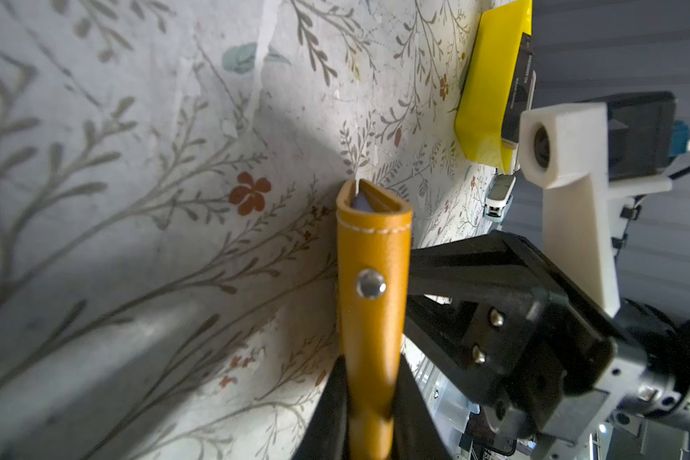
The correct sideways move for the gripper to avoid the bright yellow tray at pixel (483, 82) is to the left.
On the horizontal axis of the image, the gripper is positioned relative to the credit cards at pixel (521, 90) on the left.
